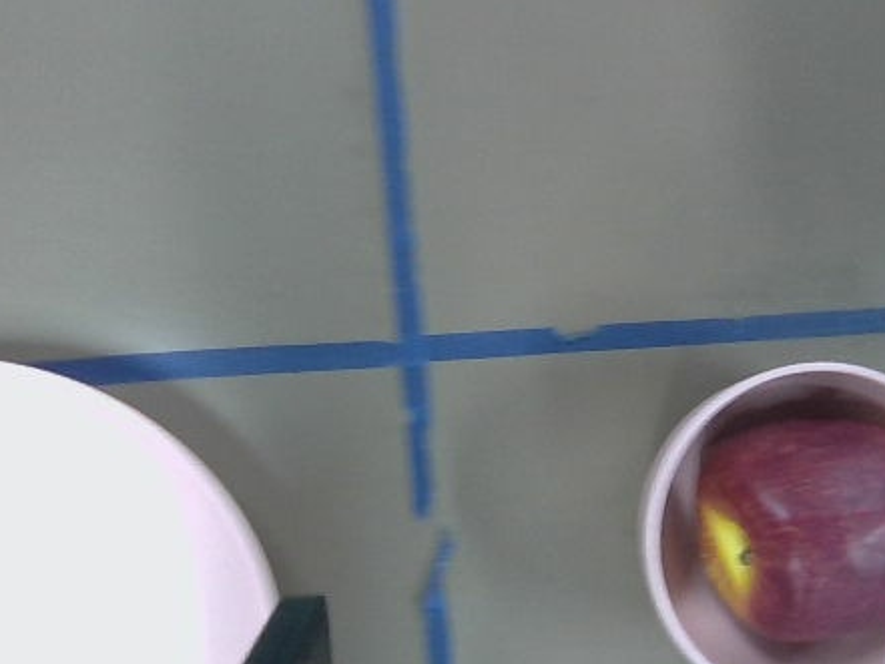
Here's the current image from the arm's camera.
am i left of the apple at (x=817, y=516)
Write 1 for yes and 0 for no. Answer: 1
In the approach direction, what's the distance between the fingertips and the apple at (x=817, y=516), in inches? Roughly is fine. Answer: 6
